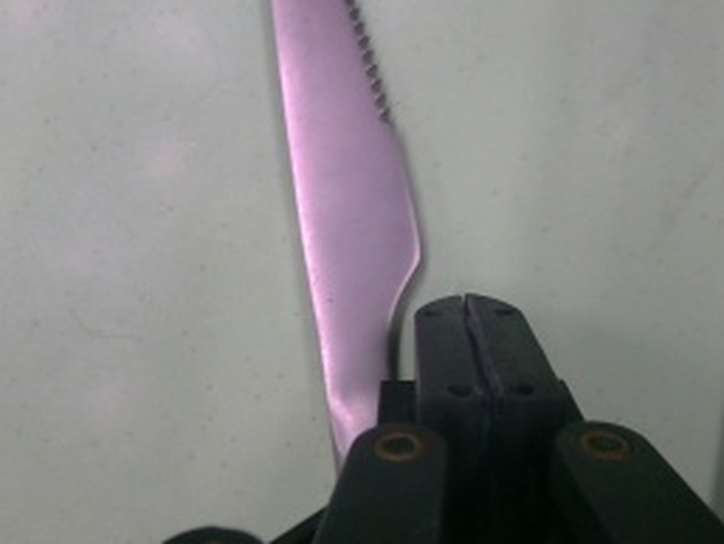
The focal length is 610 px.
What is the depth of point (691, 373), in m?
0.12
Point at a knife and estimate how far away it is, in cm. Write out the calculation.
Location: (359, 226)
Edge pixels: (300, 215), (409, 198)
Apparent size = √((409 - 300)² + (215 - 198)²) = 110 px
Actual size ≈ 2.1 cm
Distance from the camera = focal length × actual size / apparent size = 610 × 2.1 / 110 = 11.6 cm
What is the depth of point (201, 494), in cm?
11.1
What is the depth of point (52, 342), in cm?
11.4
